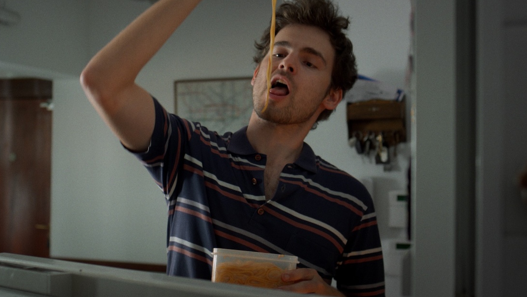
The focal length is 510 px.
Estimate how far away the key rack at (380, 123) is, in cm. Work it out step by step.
Edge pixels: (347, 122), (405, 122)
Physical size ≈ 30.2 cm
Apparent size = 405 - 347 = 58 px
Distance from the camera = focal length × physical size / apparent size = 510 × 30.2 / 58 = 265.6 cm
